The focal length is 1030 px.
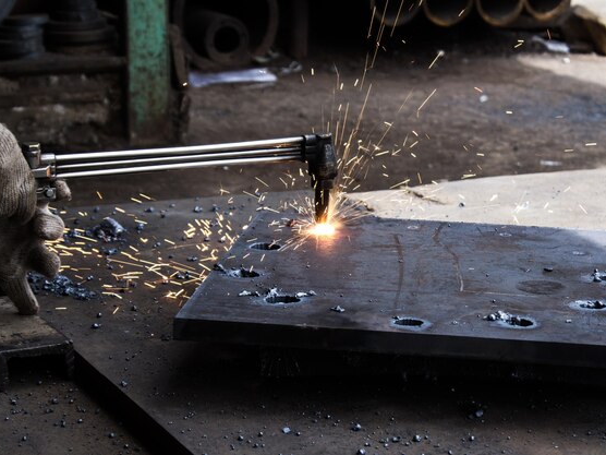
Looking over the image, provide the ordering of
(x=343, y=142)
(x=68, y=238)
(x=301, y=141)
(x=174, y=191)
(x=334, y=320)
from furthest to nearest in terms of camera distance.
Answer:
(x=343, y=142) > (x=174, y=191) > (x=68, y=238) > (x=301, y=141) > (x=334, y=320)

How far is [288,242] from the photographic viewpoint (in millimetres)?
3122

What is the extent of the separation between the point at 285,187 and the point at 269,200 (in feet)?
3.27

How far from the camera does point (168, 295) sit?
10.6 feet

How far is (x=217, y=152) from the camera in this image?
3.03 meters

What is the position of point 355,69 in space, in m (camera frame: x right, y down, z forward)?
(0.42, -1.25, 8.18)

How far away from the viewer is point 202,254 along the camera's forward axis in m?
3.55

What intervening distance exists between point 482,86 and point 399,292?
16.7ft

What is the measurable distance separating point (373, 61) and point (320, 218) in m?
5.20

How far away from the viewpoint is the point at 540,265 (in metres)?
2.92

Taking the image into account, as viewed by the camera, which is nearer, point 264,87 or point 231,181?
point 231,181

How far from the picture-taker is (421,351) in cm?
243

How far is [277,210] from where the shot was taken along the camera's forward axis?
3986mm

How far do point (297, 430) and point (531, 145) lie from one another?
3938 millimetres

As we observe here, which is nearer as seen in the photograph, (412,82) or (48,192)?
(48,192)

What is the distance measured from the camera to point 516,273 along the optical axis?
2.87 metres

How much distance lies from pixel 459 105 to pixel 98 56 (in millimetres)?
2659

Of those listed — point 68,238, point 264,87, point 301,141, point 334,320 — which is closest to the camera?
point 334,320

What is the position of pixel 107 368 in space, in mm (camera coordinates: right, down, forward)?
(-514, 370, 2721)

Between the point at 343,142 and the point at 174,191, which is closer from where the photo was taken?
the point at 174,191

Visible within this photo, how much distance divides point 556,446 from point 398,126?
14.0 ft

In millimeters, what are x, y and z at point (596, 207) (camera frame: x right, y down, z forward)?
(1164, -78, 4073)

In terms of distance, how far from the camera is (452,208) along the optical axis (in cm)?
407
